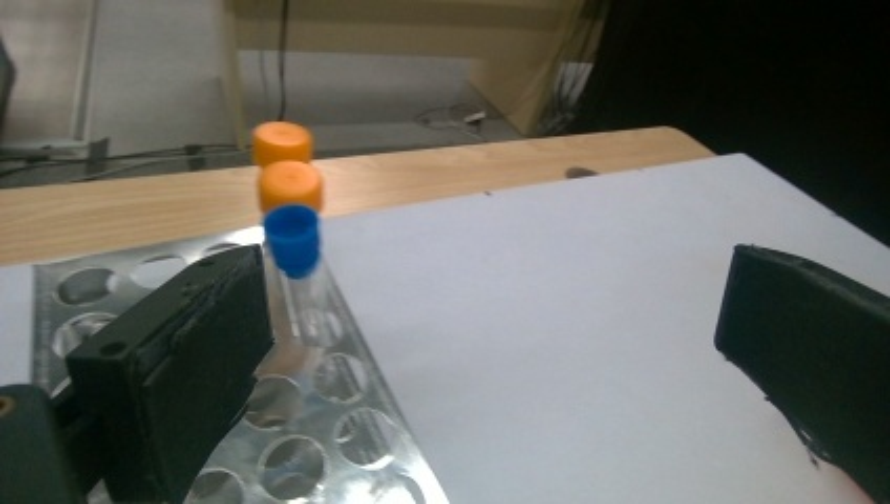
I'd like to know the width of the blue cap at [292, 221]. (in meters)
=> 0.014 m
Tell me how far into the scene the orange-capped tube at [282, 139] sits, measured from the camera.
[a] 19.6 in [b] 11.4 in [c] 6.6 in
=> c
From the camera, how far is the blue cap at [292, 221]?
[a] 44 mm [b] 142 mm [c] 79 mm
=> b
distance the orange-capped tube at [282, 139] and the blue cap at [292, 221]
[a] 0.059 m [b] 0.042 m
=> b
